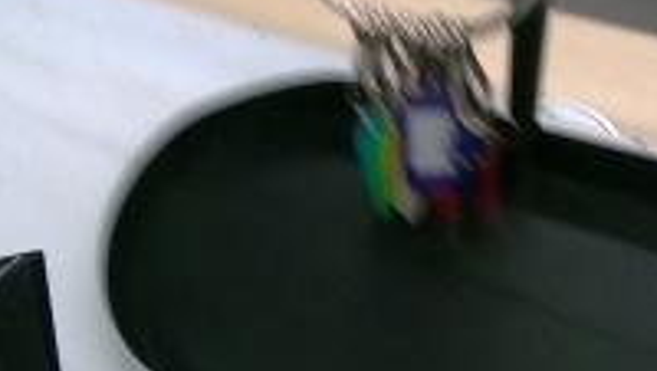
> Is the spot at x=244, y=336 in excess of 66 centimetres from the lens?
No.
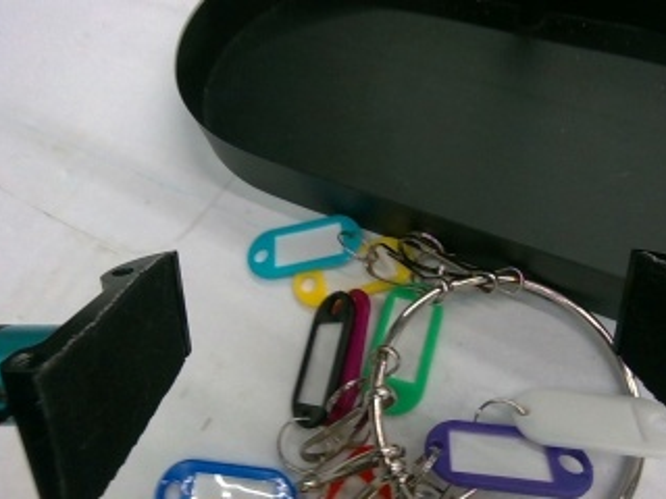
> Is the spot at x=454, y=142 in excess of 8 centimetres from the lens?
Yes.
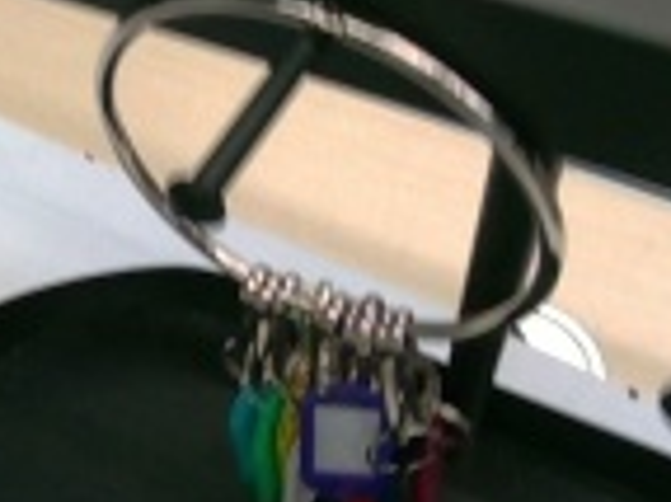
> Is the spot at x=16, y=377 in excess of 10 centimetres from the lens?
Yes.
